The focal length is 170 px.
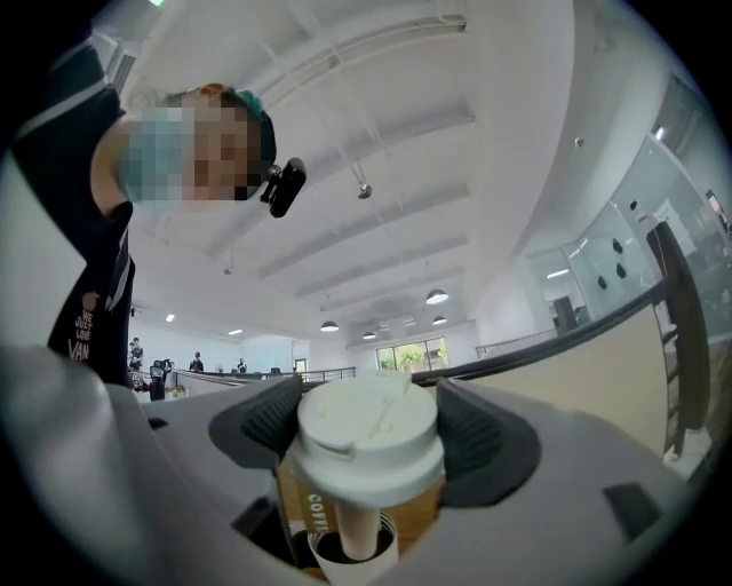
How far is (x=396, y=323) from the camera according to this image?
614.4 centimetres

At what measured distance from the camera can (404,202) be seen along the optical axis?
2.963 meters

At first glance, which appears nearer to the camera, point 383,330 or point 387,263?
point 387,263

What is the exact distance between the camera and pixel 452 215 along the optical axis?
316.8 centimetres

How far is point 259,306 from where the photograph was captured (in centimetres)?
460.2

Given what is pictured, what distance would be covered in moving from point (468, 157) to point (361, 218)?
7.091 feet

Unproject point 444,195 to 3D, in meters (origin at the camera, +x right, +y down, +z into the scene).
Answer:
(1.407, -1.865, 2.839)

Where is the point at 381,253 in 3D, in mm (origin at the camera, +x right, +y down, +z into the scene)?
(290, -986, 4098)

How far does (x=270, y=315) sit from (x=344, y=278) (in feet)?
8.626

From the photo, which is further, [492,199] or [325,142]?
[492,199]

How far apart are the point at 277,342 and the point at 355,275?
3997 millimetres

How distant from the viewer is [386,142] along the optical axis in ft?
6.203

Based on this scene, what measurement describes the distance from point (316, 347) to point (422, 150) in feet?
20.265

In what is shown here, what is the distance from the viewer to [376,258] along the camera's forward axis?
13.906 feet

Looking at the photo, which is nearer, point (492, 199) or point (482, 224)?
point (492, 199)

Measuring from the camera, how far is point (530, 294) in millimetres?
2213

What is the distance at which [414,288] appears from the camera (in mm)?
5278
